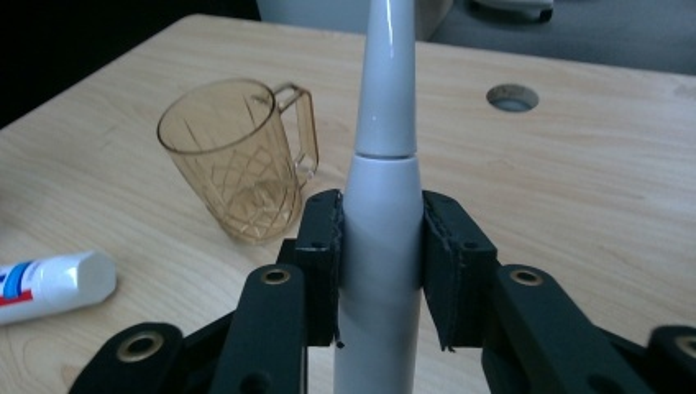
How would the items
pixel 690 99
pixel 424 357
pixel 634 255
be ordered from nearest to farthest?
1. pixel 424 357
2. pixel 634 255
3. pixel 690 99

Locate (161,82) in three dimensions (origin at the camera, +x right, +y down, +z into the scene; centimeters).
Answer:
(-24.6, -15.1, 47.1)

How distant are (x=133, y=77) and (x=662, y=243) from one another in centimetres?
59.9

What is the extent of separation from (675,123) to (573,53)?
1319 mm

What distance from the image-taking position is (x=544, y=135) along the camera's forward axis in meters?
0.318

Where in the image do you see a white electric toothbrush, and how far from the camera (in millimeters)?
[381,197], 85 millimeters

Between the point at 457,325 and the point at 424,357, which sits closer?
the point at 457,325

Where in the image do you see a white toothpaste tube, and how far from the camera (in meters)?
(50, 284), 0.238 meters

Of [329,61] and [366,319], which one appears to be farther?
[329,61]

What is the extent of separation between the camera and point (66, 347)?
24.4 centimetres

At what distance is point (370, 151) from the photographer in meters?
0.086

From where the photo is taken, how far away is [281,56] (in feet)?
1.556

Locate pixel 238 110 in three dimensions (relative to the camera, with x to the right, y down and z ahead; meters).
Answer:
(-0.082, -0.065, 0.269)

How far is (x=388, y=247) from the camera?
0.285 feet

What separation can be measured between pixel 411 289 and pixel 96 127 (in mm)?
469

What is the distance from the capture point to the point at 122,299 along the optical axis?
0.862 feet

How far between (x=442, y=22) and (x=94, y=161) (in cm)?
167.2

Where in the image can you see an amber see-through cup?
(232, 153)

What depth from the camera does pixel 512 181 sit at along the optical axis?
0.947ft

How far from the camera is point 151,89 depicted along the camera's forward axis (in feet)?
1.520
